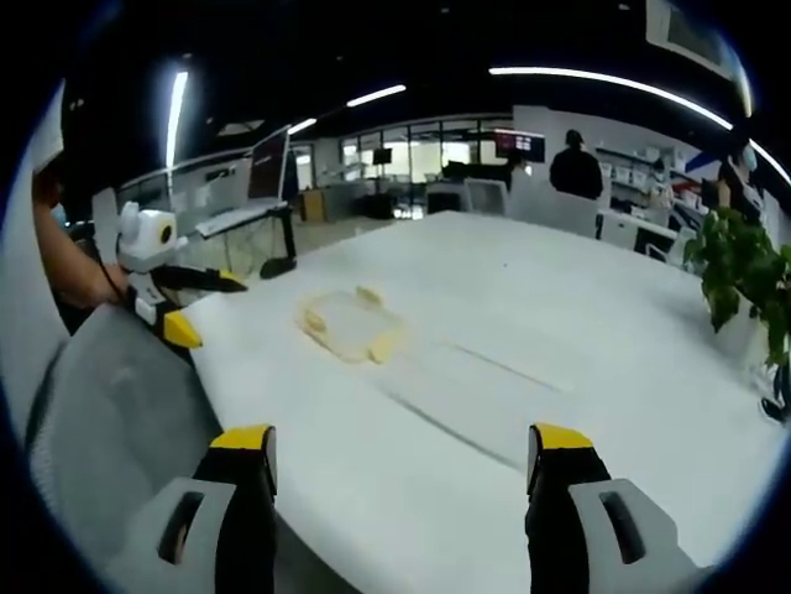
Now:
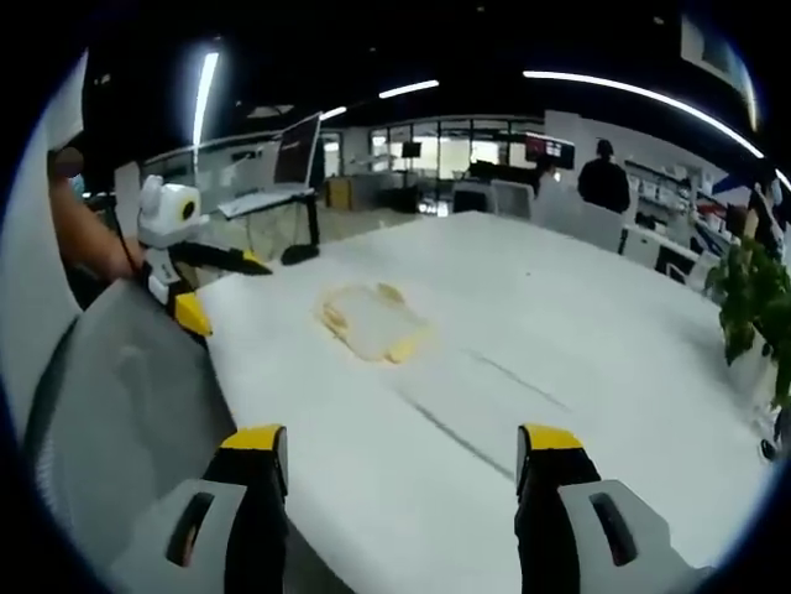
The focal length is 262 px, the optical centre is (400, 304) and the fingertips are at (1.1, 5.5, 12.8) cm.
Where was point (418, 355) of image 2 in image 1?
[400, 353]
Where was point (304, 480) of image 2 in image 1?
[295, 480]
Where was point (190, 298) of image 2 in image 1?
[178, 315]
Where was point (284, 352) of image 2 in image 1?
[269, 360]
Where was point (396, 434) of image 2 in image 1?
[385, 431]
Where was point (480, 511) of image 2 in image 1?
[479, 503]
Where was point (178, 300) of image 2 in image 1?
[167, 317]
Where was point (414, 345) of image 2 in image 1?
[395, 344]
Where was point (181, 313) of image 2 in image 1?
[169, 330]
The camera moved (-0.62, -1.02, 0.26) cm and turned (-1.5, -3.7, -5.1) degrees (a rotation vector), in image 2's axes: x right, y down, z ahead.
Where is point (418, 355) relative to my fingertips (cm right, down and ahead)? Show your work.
Match in image 1: (400, 353)
Lens distortion: small
Corrected for the turn = (400, 353) rotated by (1.5, 3.7, 5.1) degrees = (413, 347)
Shift in y = 347 − 355 = -8 px, too small to triangulate
Depth by eye ≈ 31.5 cm
Right of the camera ≈ 2.2 cm
Down from the camera ≈ 6.3 cm
From the fingertips = (right, down, depth) − fingertips = (2.2, 6.3, 31.5) − (1.1, 5.5, 12.8) = (1.1, 0.8, 18.7) cm
If I closed now, would that point be between the fingertips? no
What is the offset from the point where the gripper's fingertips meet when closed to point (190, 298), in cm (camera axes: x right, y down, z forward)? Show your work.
Match in image 1: (178, 315)
Lens distortion: too large to triangulate
Depth by eye ≈ 19.4 cm
Right of the camera ≈ -20.3 cm
Down from the camera ≈ -0.5 cm
From the fingertips = (right, down, depth) − fingertips = (-20.3, -0.5, 19.4) − (1.1, 5.5, 12.8) = (-21.4, -6.0, 6.6) cm
If I closed now, would that point be between the fingertips? no
